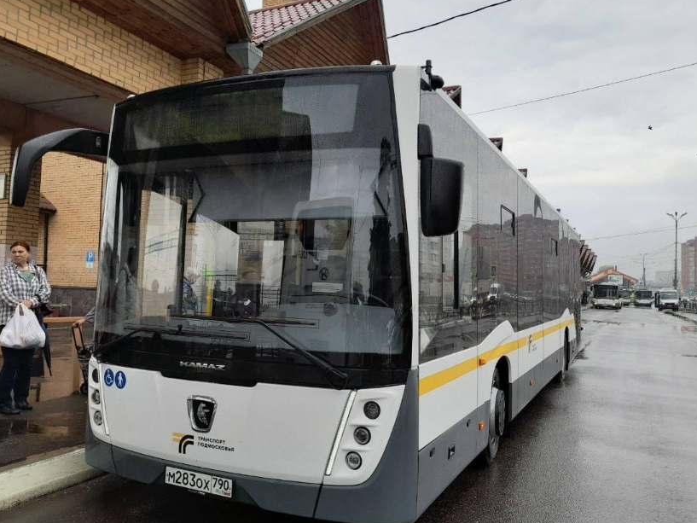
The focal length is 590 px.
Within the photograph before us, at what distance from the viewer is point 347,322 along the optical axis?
314 centimetres

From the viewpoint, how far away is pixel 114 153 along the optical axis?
3.98 metres

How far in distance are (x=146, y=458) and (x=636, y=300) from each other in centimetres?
8399

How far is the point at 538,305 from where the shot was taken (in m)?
7.31

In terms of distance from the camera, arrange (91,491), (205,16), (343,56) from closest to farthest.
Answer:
(91,491)
(205,16)
(343,56)

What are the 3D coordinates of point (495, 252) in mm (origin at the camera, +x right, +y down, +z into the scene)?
(1303, -76, 5263)

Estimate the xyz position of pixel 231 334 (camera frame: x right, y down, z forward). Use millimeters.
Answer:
(-655, 412, 3344)

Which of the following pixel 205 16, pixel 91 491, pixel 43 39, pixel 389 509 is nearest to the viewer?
pixel 389 509

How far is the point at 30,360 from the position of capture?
6.15 meters

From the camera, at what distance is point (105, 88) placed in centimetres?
815

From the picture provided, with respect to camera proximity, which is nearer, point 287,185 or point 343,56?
point 287,185

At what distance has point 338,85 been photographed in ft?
11.1

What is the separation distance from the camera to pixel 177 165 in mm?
3717

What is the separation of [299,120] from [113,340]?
1.81m

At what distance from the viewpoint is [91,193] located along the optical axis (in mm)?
17655

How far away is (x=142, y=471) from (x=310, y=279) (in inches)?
63.6

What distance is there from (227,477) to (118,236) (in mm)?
1700

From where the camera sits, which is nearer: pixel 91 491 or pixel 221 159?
pixel 221 159

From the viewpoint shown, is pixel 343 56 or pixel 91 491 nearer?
pixel 91 491

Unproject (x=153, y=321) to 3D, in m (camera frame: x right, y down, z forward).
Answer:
(-1.19, 0.36, 3.64)

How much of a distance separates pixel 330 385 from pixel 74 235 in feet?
54.9

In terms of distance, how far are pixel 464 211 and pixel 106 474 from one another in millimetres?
3558

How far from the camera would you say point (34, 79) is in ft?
28.5
